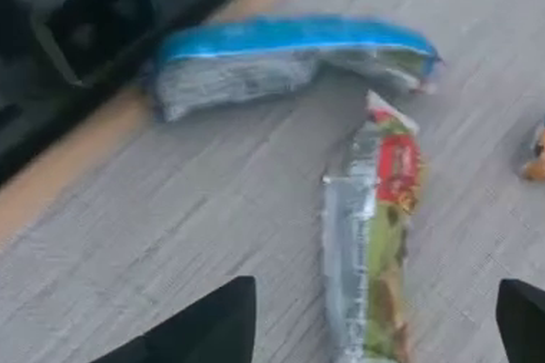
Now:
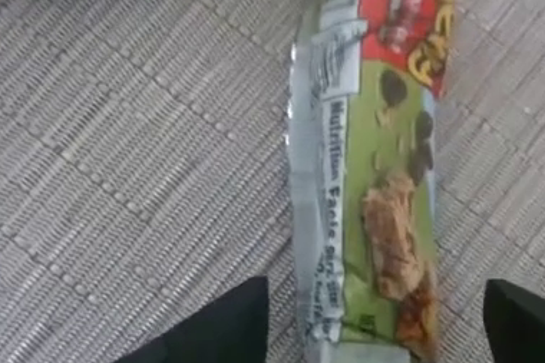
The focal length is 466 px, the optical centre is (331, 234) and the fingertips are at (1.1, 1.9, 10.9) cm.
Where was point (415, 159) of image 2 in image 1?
[399, 253]
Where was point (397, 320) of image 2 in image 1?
[393, 345]
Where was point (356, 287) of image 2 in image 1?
[372, 326]
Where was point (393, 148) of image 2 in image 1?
[392, 248]
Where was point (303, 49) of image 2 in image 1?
[334, 181]
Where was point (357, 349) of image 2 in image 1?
[371, 361]
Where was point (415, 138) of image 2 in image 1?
[400, 241]
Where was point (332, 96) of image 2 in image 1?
[358, 217]
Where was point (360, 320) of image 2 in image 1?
[373, 345]
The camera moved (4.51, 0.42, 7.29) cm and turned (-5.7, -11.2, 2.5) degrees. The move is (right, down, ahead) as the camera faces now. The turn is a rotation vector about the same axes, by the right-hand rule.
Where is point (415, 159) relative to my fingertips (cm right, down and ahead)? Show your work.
In image 1: (399, 253)
Lens distortion: small
Corrected for the turn = (399, 253) rotated by (5.7, 11.2, -2.5) degrees = (496, 201)
Shift in x = 496 - 415 = 81 px
Pixels from centre = 496 - 331 = 165 px
Depth = (focal length · move right - pixels from centre · move ahead) / shift = (466 · 4.51 - 165 · 7.29) / 81 = (2101.66 - 1202.85) / 81 = 898.81 / 81 = 11.1 cm
Right of the camera = (x - centre x) · depth / focal length = (415 - 331) · 11.1 / 466 = 2.0 cm
Down from the camera = (y - centre y) · depth / focal length = (159 - 234) · 11.1 / 466 = -1.8 cm
From the fingertips = (right, down, depth) - fingertips = (2.0, -1.8, 11.1) - (1.1, 1.9, 10.9) = (0.9, -3.7, 0.2) cm
If I closed now, would that point be between the fingertips? no
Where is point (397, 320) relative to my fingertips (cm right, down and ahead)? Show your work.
In image 1: (393, 345)
Lens distortion: small
Corrected for the turn = (393, 345) rotated by (5.7, 11.2, -2.5) degrees = (491, 296)
Shift in x = 491 - 397 = 94 px
Pixels from centre = 491 - 331 = 160 px
Depth = (focal length · move right - pixels from centre · move ahead) / shift = (466 · 4.51 - 160 · 7.29) / 94 = (2101.66 - 1166.4) / 94 = 935.26 / 94 = 9.9 cm
Right of the camera = (x - centre x) · depth / focal length = (397 - 331) · 9.9 / 466 = 1.4 cm
Down from the camera = (y - centre y) · depth / focal length = (320 - 234) · 9.9 / 466 = 1.8 cm
From the fingertips = (right, down, depth) - fingertips = (1.4, 1.8, 9.9) - (1.1, 1.9, 10.9) = (0.3, -0.1, -1.0) cm
If I closed now, would that point be between the fingertips? yes
